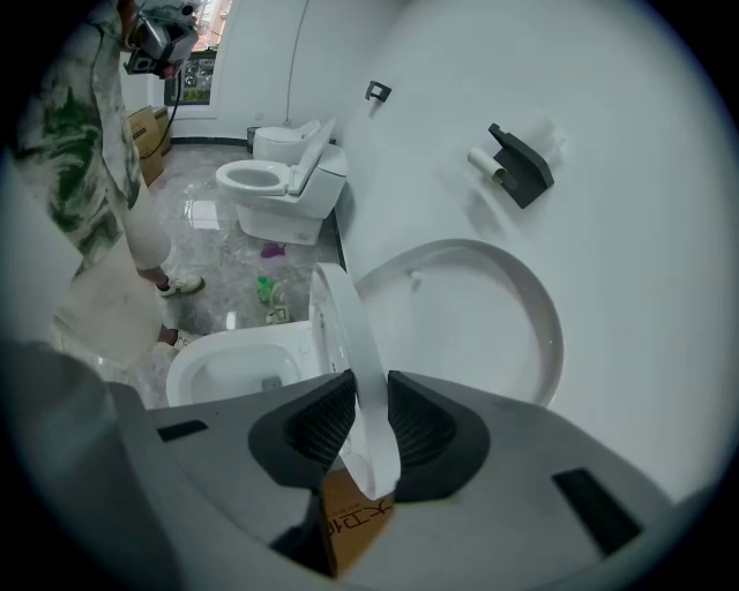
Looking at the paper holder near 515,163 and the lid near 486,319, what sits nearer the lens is the lid.
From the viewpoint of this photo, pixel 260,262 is 103.2 cm away.
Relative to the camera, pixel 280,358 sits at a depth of 54.8 cm.
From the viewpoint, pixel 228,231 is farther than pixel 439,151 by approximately 48.8 cm.
